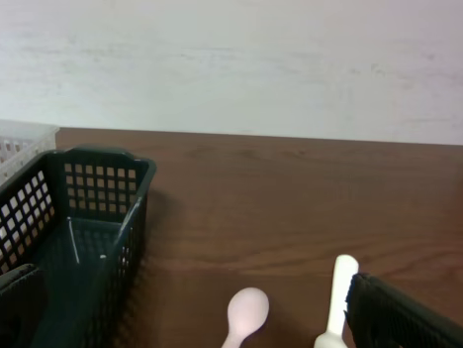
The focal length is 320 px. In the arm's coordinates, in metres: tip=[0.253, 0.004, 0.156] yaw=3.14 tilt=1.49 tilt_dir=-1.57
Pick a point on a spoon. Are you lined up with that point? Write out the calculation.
Spoon: pixel (246, 309)
Where the gripper would land, going straight down: below the picture
Error right in the picture ≈ 0.044 m
Error up in the picture ≈ 0.123 m
Picture right, in the arm's axes = (cos(yaw), sin(yaw)) = (cos(3.14), sin(3.14)) = (-1.000, 0.002)
Picture up, in the arm's axes = (-sin(yaw), cos(yaw)) = (-0.002, -1.000)
Move = error right × picture right + error up × picture up = 0.044 × (-1.000, 0.002) + 0.123 × (-0.002, -1.000) = (-0.044, -0.123) m
Target = tip + move = (0.253, 0.004) + (-0.044, -0.123) = (0.209, -0.119) m
Distance to move = √((-0.044)² + (-0.123)²) = 0.131 m
Lined up (within 0.02 m)? 0.131 ≥ 0.02, so no
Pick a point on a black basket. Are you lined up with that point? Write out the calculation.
Black basket: pixel (78, 228)
Where the gripper would land, going straight down: below the picture
Error right in the picture ≈ -0.134 m
Error up in the picture ≈ 0.224 m
Picture right, in the arm's axes = (cos(yaw), sin(yaw)) = (cos(3.14), sin(3.14)) = (-1.000, 0.002)
Picture up, in the arm's axes = (-sin(yaw), cos(yaw)) = (-0.002, -1.000)
Move = error right × picture right + error up × picture up = -0.134 × (-1.000, 0.002) + 0.224 × (-0.002, -1.000) = (0.134, -0.224) m
Target = tip + move = (0.253, 0.004) + (0.134, -0.224) = (0.387, -0.220) m
Distance to move = √(0.134² + (-0.224)²) = 0.261 m
Lined up (within 0.02 m)? 0.261 ≥ 0.02, so no
